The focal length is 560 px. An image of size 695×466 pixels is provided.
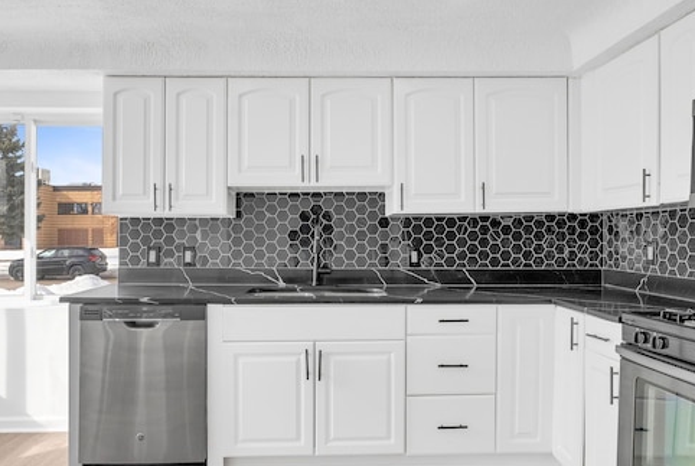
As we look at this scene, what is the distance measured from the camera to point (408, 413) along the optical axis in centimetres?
286

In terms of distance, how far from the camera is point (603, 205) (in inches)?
119

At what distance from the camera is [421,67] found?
313cm

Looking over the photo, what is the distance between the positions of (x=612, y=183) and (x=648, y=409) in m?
1.27

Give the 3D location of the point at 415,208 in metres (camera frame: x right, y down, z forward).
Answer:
(0.38, -0.14, 3.21)

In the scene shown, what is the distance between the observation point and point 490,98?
10.6 feet

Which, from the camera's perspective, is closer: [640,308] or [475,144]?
[640,308]

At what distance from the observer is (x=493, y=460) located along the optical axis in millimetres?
2942

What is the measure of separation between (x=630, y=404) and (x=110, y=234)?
3.08 meters

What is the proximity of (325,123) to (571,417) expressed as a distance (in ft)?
6.39

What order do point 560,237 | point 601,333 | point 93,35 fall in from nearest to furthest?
point 601,333 → point 93,35 → point 560,237

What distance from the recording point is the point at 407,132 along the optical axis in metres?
3.21

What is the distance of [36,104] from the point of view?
342cm

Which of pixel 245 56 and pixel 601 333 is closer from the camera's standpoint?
pixel 601 333

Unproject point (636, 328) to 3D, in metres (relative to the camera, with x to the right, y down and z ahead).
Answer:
(1.05, 0.35, 2.13)

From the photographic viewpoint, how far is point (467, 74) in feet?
10.5

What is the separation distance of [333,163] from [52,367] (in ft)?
7.15

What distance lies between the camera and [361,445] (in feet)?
9.28

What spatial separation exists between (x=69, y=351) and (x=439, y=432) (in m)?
1.89

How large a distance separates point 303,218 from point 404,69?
1.06 metres

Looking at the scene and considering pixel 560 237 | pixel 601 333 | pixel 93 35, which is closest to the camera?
pixel 601 333

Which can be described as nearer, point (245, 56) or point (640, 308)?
point (640, 308)

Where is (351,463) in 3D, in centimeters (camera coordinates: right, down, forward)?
(2, 118, 288)
